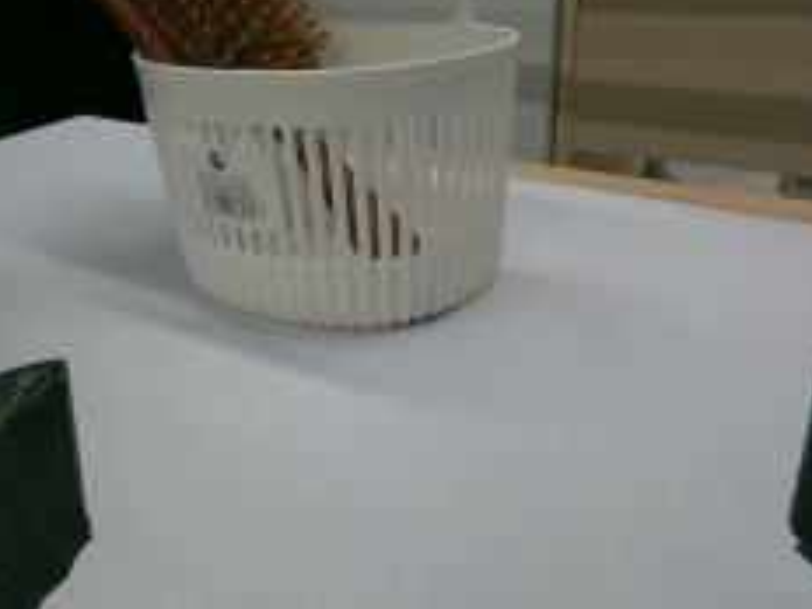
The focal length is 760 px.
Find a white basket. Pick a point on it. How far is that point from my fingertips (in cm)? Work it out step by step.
Where the fingertips would meet: pixel (426, 383), depth: about 11.2 cm
White basket: pixel (327, 155), depth: about 26.6 cm
Ahead = object depth - fingertip depth = 26.6 - 11.2 = 15.4 cm
Right of the fingertips: about -2.2 cm
Down from the fingertips: about -7.0 cm
Straight-line distance = sqrt(ahead^2 + right^2 + down^2) = sqrt(15.4^2 + (-2.2)^2 + (-7.0)^2) = 17.1 cm
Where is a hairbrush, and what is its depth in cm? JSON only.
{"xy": [204, 5], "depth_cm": 31.4}
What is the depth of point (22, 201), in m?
0.474
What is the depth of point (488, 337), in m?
0.296
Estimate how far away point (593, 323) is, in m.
0.300
